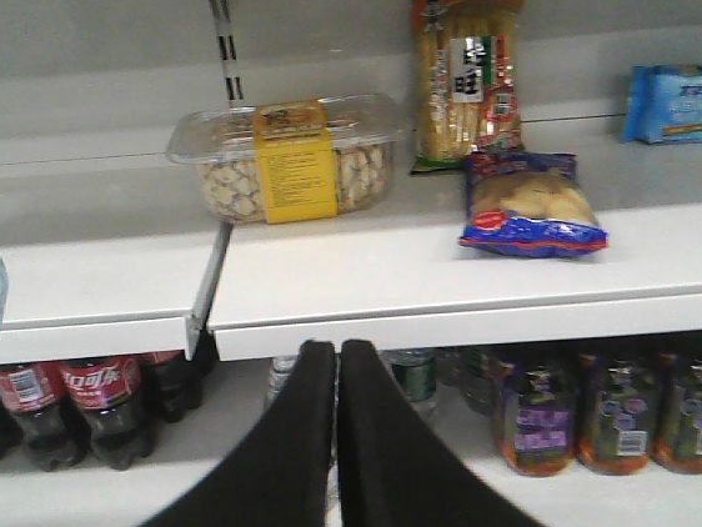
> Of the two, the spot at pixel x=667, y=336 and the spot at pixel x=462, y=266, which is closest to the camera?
spot at pixel x=462, y=266
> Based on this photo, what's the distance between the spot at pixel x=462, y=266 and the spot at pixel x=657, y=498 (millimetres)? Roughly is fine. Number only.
356
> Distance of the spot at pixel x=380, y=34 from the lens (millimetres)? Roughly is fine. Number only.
725
